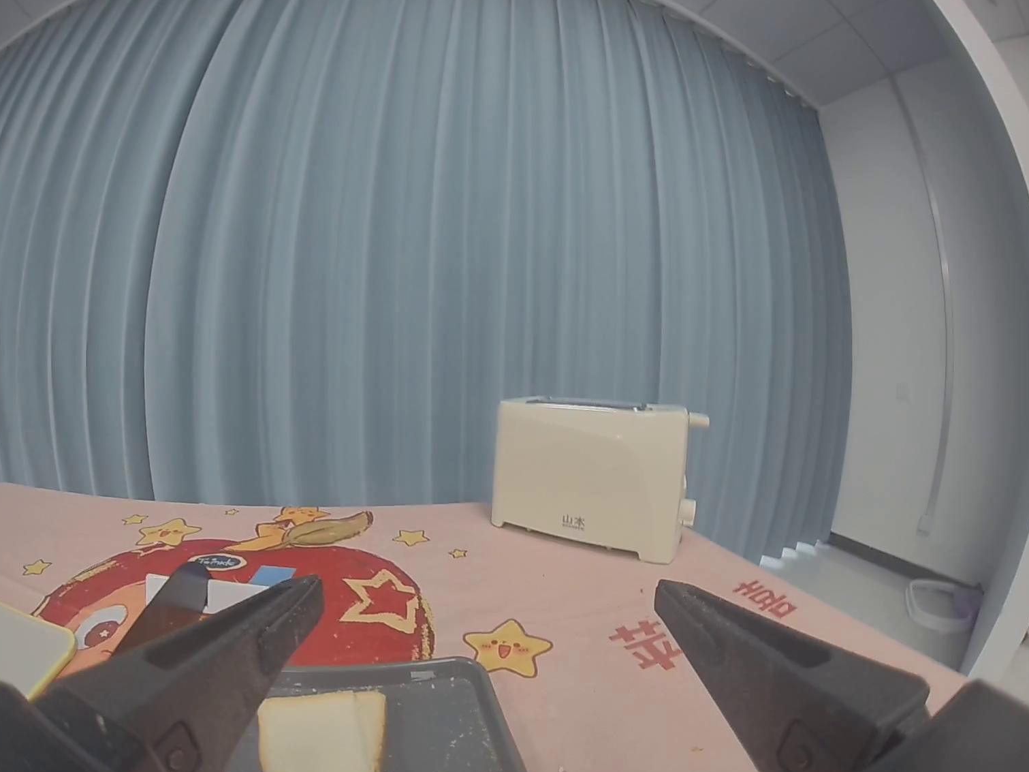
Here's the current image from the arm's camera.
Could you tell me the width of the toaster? ~21.8 cm.
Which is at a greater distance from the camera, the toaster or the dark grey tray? The toaster.
